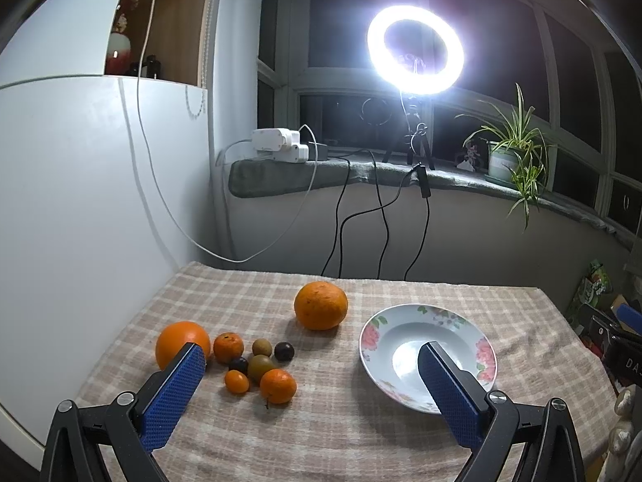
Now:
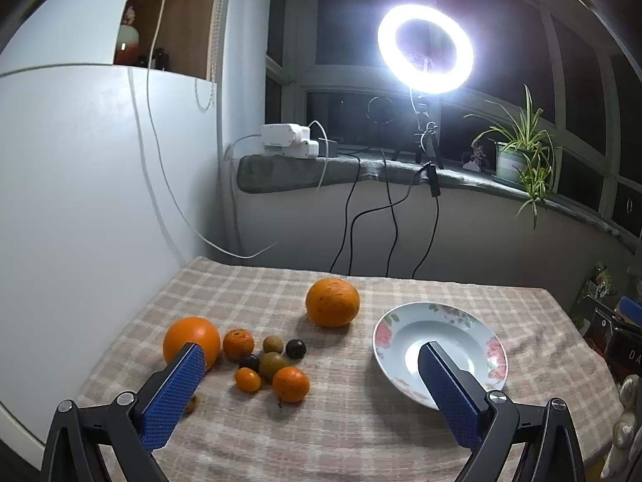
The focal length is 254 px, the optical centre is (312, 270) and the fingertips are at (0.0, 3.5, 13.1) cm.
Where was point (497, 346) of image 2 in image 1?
[486, 348]
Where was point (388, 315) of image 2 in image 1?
[376, 317]
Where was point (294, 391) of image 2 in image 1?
[280, 393]
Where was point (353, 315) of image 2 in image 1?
[341, 317]
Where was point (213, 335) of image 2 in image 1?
[203, 339]
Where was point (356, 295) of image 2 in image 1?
[344, 298]
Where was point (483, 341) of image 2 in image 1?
[472, 342]
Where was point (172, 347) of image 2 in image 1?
[164, 350]
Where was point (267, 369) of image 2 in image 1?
[255, 371]
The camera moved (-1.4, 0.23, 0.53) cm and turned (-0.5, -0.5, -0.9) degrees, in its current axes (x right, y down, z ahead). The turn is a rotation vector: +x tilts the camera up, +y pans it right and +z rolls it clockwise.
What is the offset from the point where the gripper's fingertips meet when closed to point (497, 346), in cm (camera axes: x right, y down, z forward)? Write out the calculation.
In image 1: (486, 348)
Lens distortion: too large to triangulate
Depth ≈ 24.7 cm
Right of the camera ≈ 23.4 cm
Down from the camera ≈ 9.6 cm
Offset = (right, down, depth) − fingertips = (23.4, 9.6, 24.7) − (0.0, 3.5, 13.1) = (23.4, 6.1, 11.6) cm
If I closed now, would that point be between the fingertips? no
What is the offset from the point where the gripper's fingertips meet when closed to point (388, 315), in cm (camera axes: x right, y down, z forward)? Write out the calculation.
In image 1: (376, 317)
Lens distortion: too large to triangulate
Depth ≈ 31.1 cm
Right of the camera ≈ 9.8 cm
Down from the camera ≈ 5.8 cm
Offset = (right, down, depth) − fingertips = (9.8, 5.8, 31.1) − (0.0, 3.5, 13.1) = (9.8, 2.3, 18.0) cm
If I closed now, would that point be between the fingertips? no
